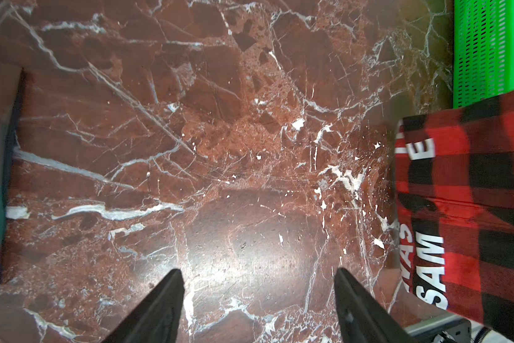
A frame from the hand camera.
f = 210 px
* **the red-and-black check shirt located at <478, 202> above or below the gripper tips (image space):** above
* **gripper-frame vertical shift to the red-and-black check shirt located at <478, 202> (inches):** 2.6 down
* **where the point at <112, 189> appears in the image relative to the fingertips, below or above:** above
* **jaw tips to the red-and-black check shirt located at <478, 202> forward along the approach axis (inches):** 5.5
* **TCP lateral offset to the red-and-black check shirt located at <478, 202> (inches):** 10.6 to the right
